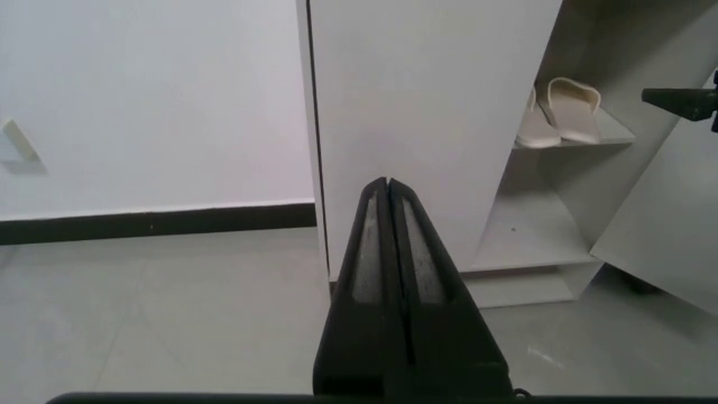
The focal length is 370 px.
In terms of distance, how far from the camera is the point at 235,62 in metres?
0.574

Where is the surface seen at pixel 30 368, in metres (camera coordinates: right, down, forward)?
(-0.543, 0.273, 0.598)

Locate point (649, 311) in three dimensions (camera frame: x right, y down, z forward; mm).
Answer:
(581, 211, 708)

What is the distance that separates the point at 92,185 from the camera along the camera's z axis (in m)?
0.687

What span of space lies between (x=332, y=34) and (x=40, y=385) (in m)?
0.711

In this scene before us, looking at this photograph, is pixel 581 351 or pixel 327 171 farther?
pixel 581 351

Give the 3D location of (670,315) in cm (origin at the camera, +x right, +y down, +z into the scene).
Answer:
(62.0, 21.9, 70.4)

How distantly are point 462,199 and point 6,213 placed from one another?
860mm

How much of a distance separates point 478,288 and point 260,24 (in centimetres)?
60.4

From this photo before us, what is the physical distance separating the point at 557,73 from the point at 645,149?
21.2 cm

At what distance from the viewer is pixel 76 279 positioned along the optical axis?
0.704 m

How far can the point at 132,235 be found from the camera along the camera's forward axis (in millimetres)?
752

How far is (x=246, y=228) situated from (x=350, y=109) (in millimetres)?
483

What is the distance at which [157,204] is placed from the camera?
72.8 centimetres

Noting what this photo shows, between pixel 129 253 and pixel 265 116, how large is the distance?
1.360 feet

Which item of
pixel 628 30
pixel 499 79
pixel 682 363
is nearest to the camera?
pixel 499 79

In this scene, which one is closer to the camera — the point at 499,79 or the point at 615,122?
the point at 499,79

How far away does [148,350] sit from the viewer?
0.620m

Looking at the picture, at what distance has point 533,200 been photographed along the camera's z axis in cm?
68.8

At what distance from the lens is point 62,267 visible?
71.9cm

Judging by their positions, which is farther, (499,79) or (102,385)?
(102,385)

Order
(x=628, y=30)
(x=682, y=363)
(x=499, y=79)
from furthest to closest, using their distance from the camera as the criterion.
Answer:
(x=682, y=363), (x=628, y=30), (x=499, y=79)

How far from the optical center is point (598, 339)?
0.671 metres
